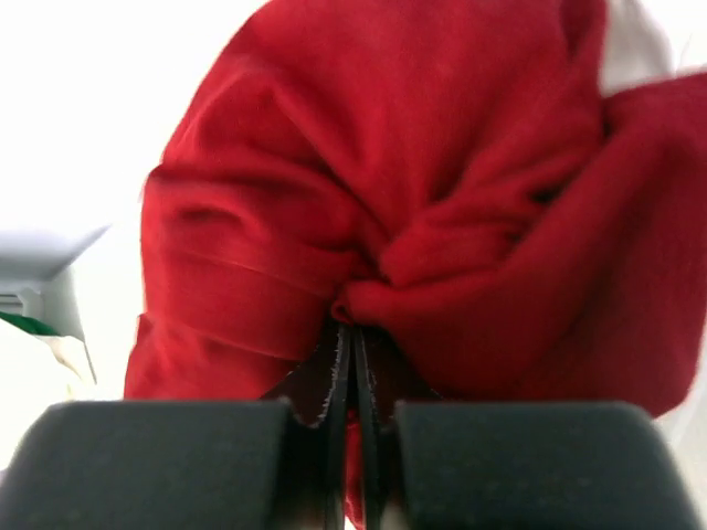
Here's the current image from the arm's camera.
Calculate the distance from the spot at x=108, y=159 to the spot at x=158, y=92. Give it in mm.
about 116 mm

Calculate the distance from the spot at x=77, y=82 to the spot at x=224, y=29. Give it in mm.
about 123 mm

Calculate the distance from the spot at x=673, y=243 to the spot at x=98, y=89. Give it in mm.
about 388 mm

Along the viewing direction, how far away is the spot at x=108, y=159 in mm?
about 421 mm

